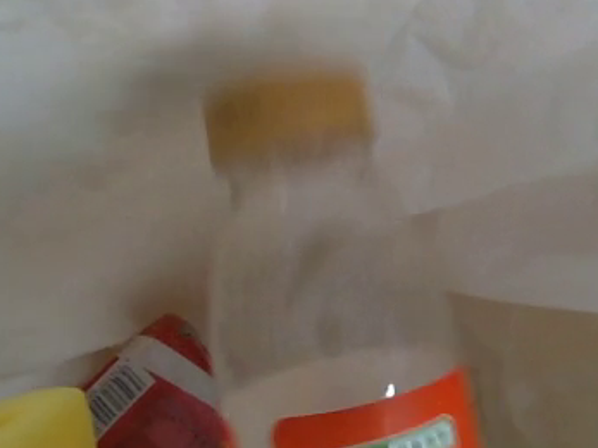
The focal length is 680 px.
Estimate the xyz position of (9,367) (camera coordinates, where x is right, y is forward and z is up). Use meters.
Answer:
(-0.092, 0.227, -0.046)

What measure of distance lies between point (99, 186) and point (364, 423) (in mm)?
113

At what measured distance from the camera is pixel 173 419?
11.06 inches

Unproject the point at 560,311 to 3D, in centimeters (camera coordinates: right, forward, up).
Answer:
(8.6, 22.0, -2.9)

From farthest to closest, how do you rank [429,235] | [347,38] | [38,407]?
[429,235] → [347,38] → [38,407]

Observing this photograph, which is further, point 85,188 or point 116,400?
point 116,400

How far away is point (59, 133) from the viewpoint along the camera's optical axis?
0.588 ft

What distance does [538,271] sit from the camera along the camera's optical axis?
0.708 feet

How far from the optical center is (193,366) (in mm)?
289

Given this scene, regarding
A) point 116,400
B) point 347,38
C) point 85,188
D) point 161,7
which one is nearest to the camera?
point 161,7

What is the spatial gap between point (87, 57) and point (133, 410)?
16.5 cm

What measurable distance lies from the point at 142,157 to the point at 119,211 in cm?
2.5

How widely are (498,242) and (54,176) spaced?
13.9 cm

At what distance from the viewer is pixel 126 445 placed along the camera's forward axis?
277mm

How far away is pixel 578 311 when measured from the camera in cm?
21.2

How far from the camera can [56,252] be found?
21.8 centimetres

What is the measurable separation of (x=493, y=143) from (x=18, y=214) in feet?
0.447

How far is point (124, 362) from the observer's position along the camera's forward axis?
288mm

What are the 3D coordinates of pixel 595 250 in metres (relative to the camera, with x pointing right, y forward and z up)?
(0.087, 0.193, -0.008)

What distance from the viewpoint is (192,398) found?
0.284 m

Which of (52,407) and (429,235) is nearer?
(52,407)

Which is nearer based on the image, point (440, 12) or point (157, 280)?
point (440, 12)

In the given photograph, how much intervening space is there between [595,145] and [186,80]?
11.2 centimetres
